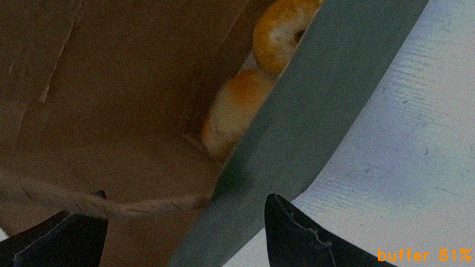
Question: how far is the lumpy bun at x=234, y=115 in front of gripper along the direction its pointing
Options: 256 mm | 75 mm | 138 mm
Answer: 138 mm

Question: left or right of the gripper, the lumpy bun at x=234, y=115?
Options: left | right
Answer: right

